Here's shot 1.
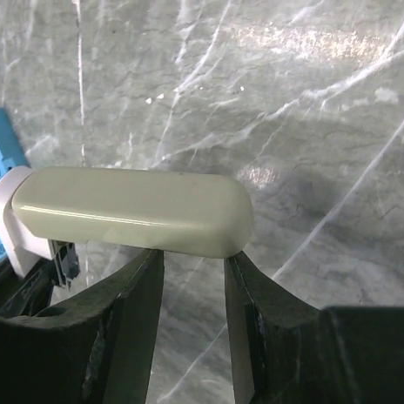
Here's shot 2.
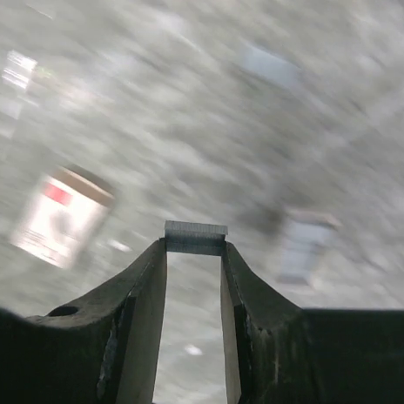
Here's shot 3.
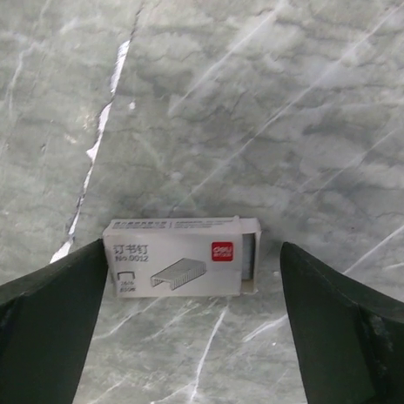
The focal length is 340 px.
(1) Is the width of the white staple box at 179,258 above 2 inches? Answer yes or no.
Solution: No.
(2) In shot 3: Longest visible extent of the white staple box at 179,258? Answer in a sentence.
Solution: The real-world length of the white staple box at 179,258 comes to approximately 2.4 inches.
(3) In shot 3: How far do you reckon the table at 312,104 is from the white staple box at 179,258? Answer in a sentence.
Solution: The straight-line distance between the table at 312,104 and the white staple box at 179,258 is 3.0 inches.
